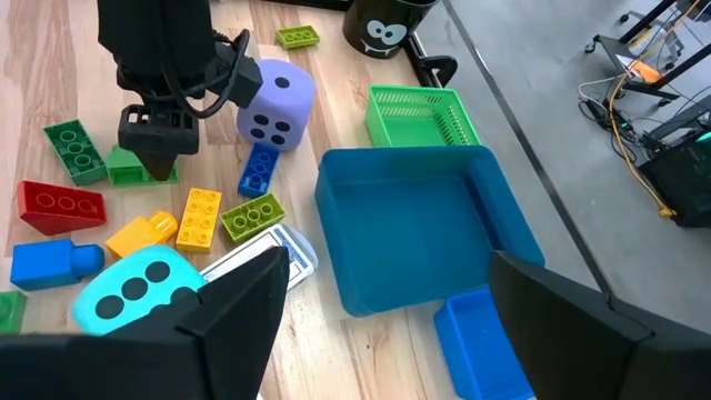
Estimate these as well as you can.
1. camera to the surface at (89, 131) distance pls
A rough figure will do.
39 centimetres
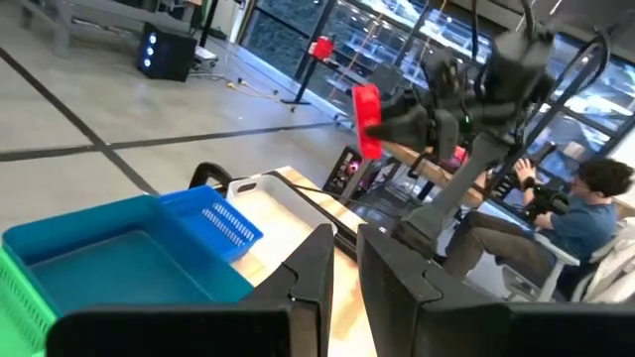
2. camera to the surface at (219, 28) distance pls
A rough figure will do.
521 centimetres
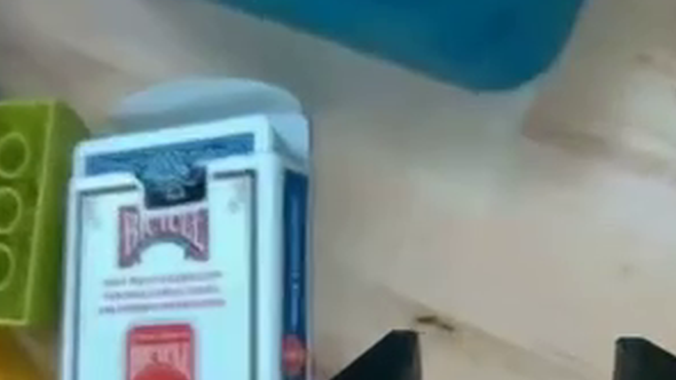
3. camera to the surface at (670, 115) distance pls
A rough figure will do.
17 centimetres
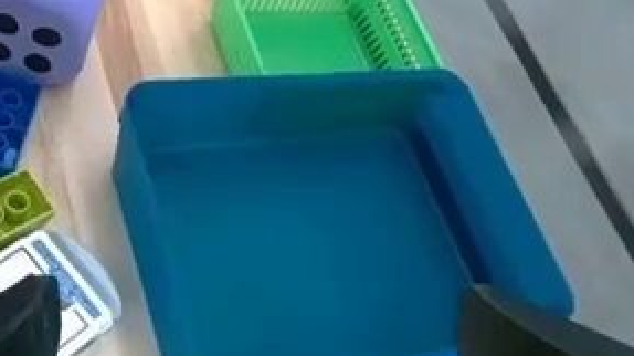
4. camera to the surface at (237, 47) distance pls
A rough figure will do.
50 centimetres
